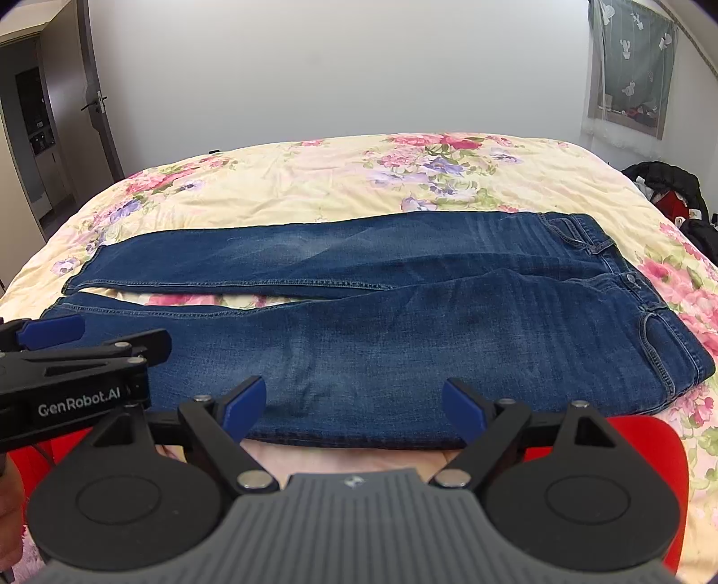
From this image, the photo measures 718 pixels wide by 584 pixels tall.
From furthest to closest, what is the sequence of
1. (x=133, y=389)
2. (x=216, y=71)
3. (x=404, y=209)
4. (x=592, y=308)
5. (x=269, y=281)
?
(x=216, y=71), (x=404, y=209), (x=269, y=281), (x=592, y=308), (x=133, y=389)

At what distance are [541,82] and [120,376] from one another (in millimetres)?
2332

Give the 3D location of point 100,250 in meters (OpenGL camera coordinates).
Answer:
(-0.570, 0.113, -0.583)

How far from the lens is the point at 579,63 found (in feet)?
4.460

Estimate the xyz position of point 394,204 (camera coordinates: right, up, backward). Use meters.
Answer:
(0.070, 0.177, -0.596)

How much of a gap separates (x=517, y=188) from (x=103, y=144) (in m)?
2.457

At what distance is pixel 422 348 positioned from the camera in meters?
0.346

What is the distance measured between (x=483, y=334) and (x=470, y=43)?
76.91 inches

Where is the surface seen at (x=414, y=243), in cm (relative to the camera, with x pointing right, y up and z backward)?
(8.8, 8.6, -49.5)

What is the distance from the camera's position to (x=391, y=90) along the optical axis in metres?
1.692

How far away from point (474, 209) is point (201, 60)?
206.1 cm

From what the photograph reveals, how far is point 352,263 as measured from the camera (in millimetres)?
466

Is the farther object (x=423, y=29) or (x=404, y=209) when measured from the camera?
(x=423, y=29)

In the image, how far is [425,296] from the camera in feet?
1.216

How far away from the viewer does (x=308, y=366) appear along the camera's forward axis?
337 millimetres

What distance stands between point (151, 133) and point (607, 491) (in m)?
2.697

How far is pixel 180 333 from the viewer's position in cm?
37.8

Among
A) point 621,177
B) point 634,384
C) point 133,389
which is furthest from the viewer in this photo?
point 621,177

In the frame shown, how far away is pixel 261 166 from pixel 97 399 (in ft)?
2.726

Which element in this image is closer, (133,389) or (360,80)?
(133,389)

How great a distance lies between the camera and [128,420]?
75mm

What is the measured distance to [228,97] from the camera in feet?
5.716

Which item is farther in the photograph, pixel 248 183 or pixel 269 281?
pixel 248 183
